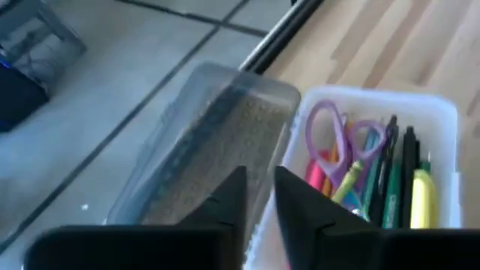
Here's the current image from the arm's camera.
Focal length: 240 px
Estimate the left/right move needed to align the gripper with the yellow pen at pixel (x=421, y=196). right: 14.1 centimeters
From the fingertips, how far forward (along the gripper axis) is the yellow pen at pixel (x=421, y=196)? approximately 7.7 centimeters
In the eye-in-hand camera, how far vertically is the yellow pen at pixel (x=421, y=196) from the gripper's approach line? down: 6.1 centimeters
